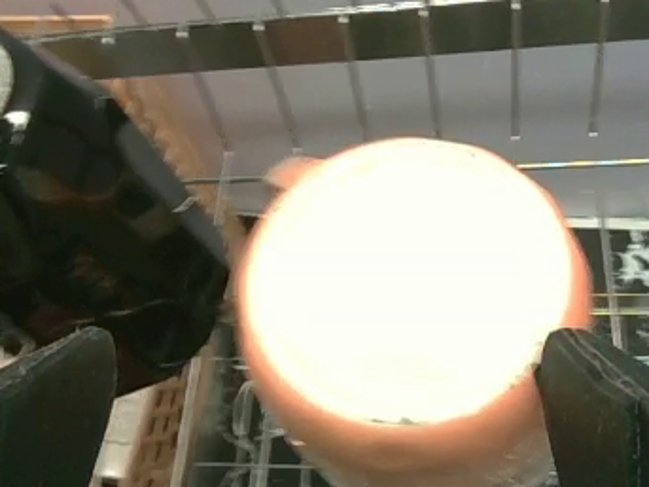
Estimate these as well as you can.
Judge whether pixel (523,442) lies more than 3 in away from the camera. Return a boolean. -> true
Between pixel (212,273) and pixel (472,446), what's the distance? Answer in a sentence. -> The 3D distance between pixel (212,273) and pixel (472,446) comes to 13.7 cm.
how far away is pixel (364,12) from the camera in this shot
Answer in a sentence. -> The camera sees pixel (364,12) at a depth of 29.5 cm.
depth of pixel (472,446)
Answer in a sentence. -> The range from the camera to pixel (472,446) is 15.1 cm.
